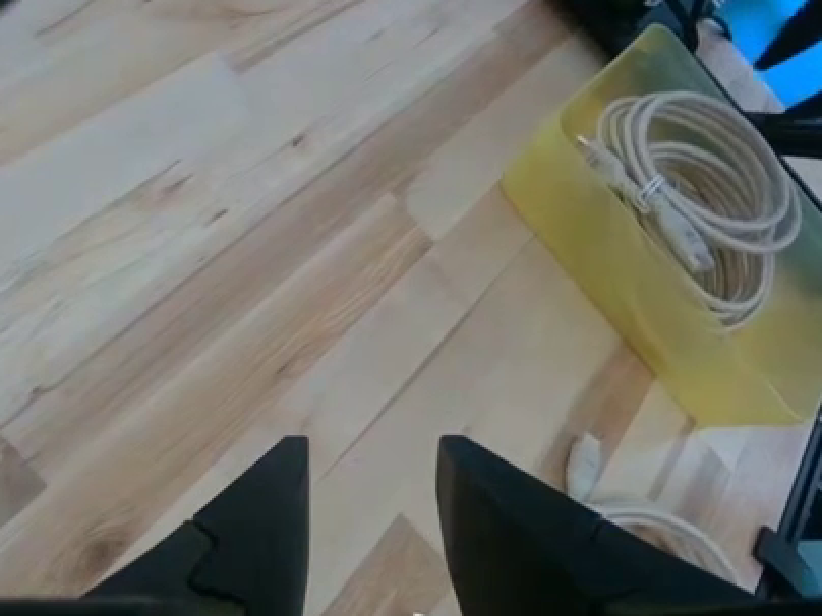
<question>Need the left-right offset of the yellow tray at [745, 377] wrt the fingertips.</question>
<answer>Probably 10.4in right.</answer>
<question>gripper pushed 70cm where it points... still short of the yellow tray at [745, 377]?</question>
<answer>no</answer>
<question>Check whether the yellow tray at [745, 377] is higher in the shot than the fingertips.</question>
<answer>Yes.</answer>
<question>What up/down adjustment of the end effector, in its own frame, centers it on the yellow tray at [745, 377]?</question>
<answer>It's 4.0in down.</answer>
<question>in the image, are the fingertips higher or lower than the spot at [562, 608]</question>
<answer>The fingertips are higher in the image.</answer>
